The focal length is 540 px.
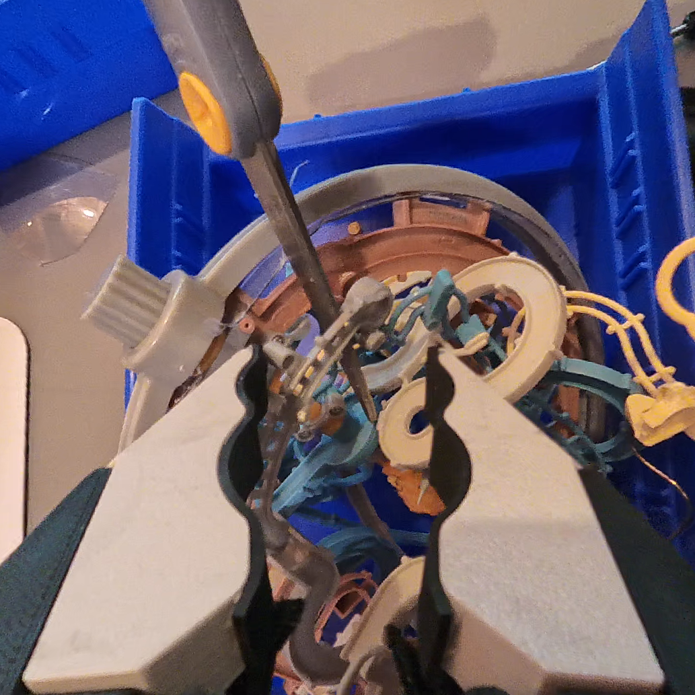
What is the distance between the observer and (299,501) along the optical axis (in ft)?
0.52

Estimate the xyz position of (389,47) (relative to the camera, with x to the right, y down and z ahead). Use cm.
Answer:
(2.6, -17.7, 35.2)

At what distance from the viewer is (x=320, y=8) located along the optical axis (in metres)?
0.37

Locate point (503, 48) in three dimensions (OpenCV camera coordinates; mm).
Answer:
(90, -168, 334)

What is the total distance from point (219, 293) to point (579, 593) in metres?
0.13

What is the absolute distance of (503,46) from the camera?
0.33 meters

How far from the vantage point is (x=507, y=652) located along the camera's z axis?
0.06m

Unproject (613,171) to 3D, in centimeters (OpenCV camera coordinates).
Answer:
(11.5, -7.3, 24.4)

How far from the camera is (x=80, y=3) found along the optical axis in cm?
30.3

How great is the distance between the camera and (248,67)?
0.11m

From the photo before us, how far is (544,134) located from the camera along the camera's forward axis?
0.937 feet

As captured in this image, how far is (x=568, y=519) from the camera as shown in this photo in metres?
0.08

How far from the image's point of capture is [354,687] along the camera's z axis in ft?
0.49
